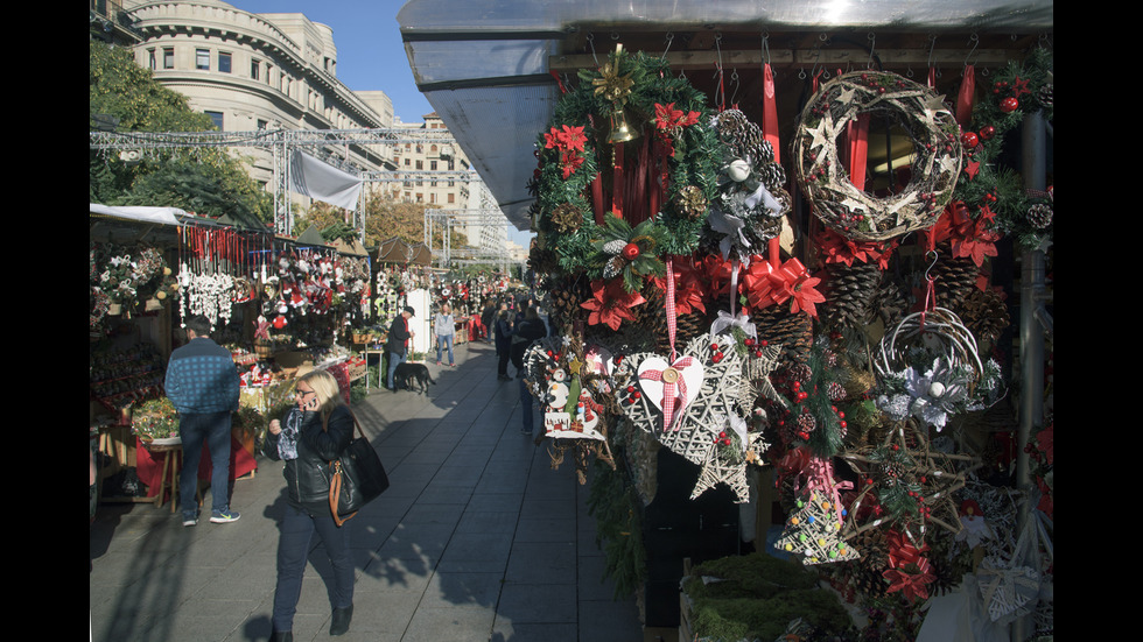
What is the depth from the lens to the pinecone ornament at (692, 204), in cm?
171.5
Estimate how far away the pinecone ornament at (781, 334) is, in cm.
194.5
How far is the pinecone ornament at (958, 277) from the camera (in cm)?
188.2
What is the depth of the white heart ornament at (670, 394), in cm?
192.2
